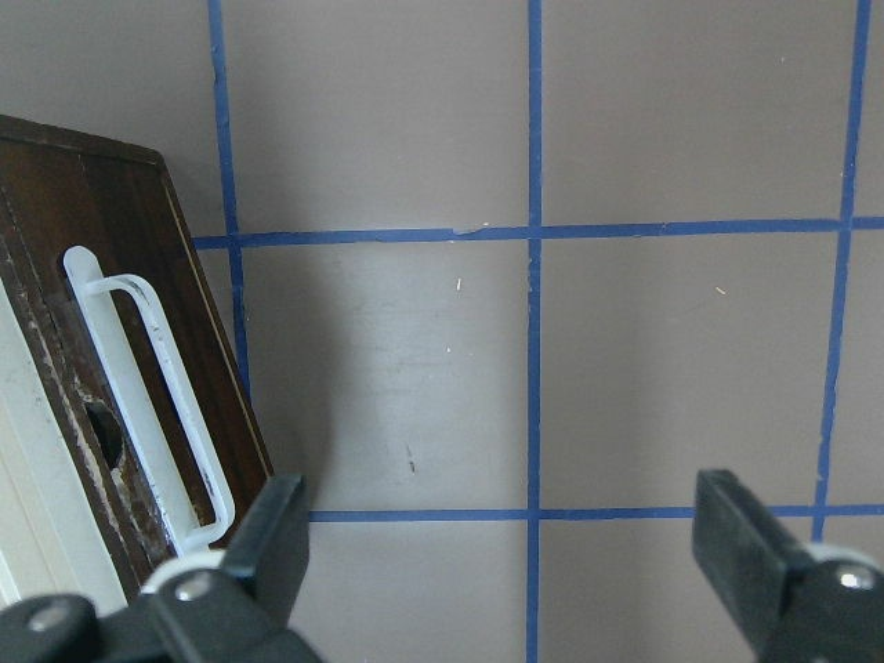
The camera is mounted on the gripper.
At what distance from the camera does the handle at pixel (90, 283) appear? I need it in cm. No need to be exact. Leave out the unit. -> 35
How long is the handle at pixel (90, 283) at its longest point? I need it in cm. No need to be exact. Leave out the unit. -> 16
